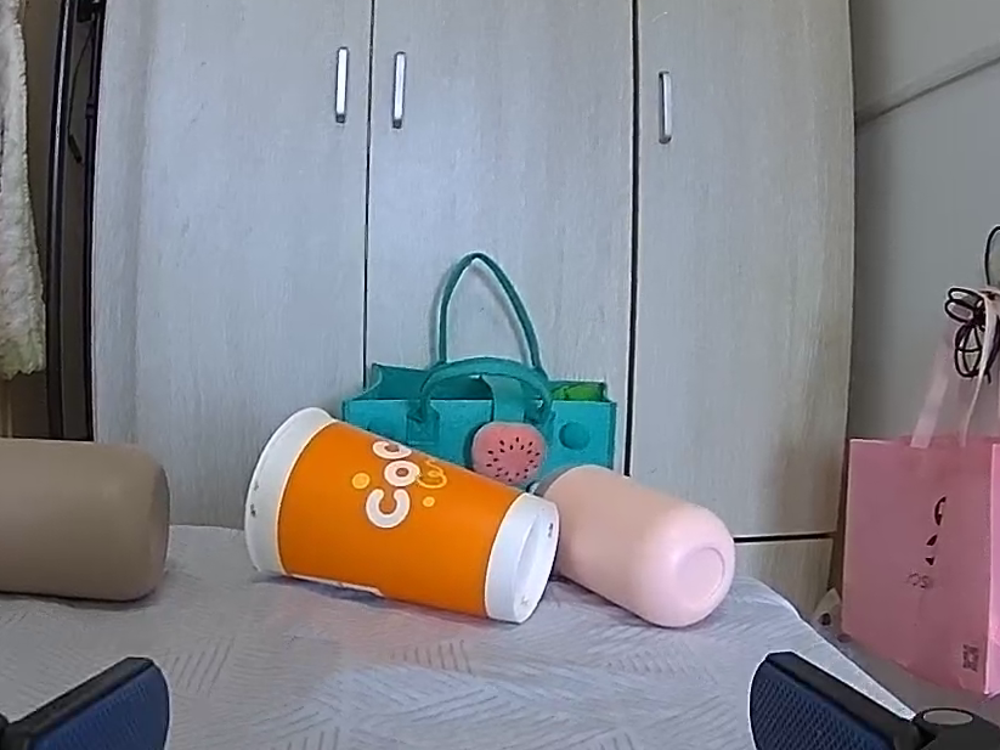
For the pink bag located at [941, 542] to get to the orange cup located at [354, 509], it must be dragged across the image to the left.
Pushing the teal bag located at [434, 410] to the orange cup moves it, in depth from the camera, closer
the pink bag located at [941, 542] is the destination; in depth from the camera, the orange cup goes farther
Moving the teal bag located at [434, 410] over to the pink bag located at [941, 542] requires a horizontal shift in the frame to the right.
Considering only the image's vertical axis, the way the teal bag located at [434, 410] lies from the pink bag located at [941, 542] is up.
